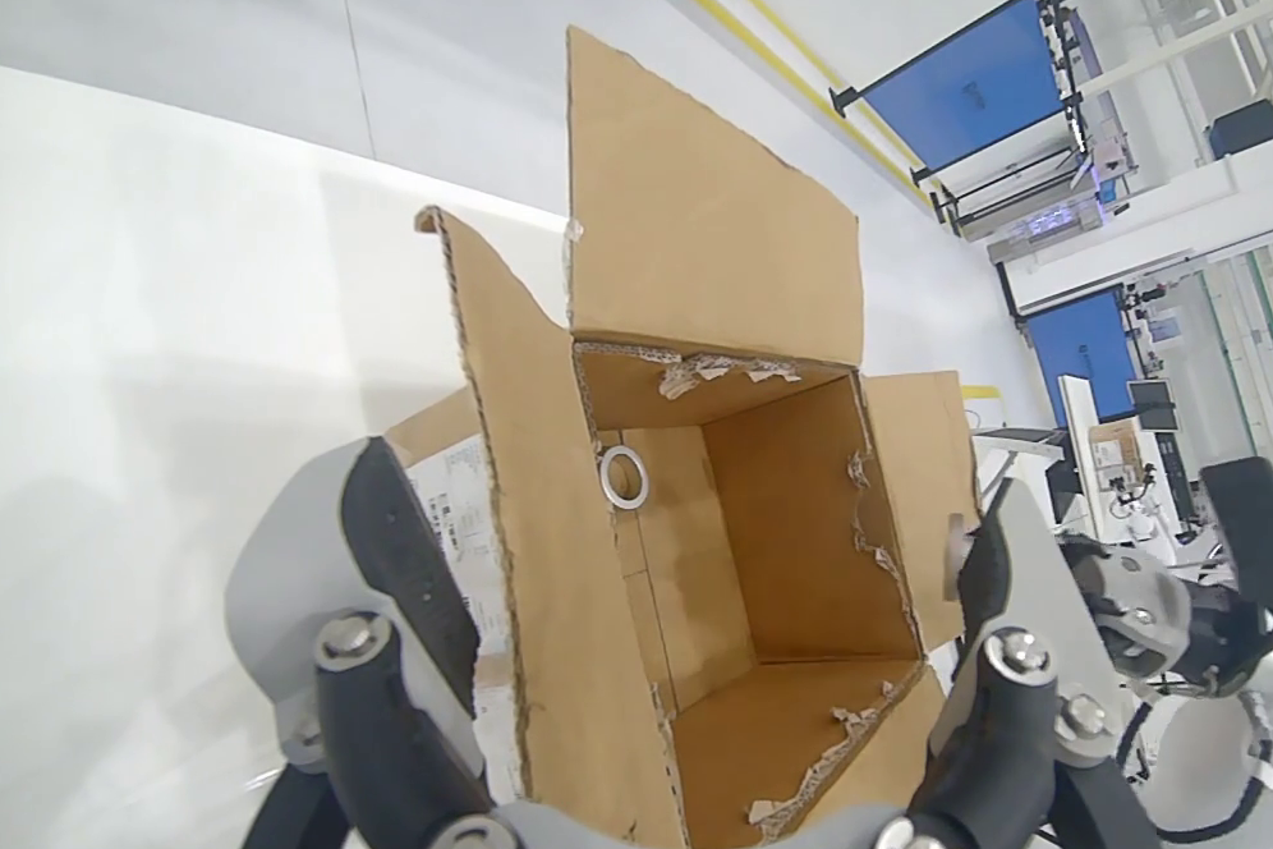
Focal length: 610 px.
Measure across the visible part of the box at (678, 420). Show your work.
Real size ≈ 33.4 cm
Edges: (570, 133), (822, 797)
Size in the image = sqrt((822 - 570)^2 + (797 - 133)^2) = 710 px
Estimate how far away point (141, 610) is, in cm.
24.9
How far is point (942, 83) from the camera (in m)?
3.014
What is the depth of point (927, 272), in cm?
374.5
